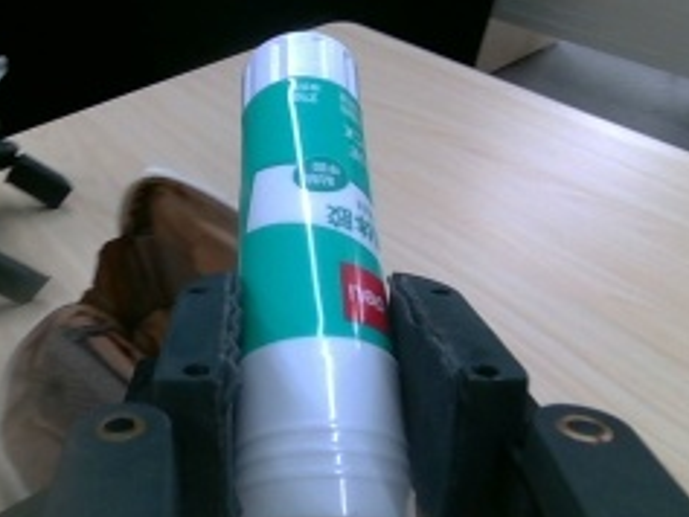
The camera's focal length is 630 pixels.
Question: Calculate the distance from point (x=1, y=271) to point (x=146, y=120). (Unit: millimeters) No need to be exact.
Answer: About 228 mm, straight-line.

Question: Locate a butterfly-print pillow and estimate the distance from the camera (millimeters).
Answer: This image doesn't seem to have a butterfly-print pillow in it.

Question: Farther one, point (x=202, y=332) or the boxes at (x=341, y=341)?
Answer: The camera can't see the boxes from here.

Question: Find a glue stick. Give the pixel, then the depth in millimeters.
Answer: (x=306, y=230), 108 mm

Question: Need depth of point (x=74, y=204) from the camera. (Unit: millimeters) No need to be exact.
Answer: Looks like 424 mm.

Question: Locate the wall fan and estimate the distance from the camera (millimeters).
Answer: No wall fan in view, so I can't say.

